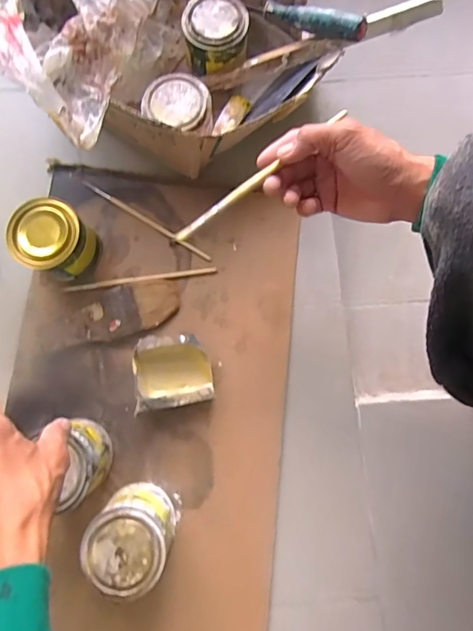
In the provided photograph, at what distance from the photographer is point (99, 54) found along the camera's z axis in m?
0.441

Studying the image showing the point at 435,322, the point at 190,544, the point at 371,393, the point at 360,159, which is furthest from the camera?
the point at 371,393

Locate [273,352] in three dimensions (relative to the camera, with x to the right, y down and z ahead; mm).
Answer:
(41, 38, 539)

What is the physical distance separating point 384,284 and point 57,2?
1.691ft

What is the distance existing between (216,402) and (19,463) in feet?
0.761

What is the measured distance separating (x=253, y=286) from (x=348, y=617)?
35.0cm

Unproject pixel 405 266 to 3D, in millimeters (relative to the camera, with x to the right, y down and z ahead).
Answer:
(208, -63, 578)

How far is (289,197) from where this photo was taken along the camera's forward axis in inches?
15.46

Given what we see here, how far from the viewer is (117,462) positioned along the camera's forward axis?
52.0 cm

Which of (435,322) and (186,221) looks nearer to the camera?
(435,322)

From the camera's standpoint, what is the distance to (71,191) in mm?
540

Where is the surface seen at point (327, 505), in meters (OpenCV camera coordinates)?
(0.098, 0.201, 0.536)

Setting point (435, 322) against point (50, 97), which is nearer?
point (435, 322)

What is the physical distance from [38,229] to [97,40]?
7.82 inches

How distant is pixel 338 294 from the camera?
1.876ft

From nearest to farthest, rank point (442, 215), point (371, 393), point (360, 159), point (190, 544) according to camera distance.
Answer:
point (442, 215), point (360, 159), point (190, 544), point (371, 393)

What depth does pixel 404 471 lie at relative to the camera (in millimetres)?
544

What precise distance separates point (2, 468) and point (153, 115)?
13.83 inches

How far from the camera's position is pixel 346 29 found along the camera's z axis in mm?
450

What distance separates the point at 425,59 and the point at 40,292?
570 millimetres

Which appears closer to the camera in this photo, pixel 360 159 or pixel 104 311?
pixel 360 159

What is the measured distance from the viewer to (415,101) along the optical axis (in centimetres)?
62.5

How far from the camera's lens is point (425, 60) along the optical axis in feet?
1.933
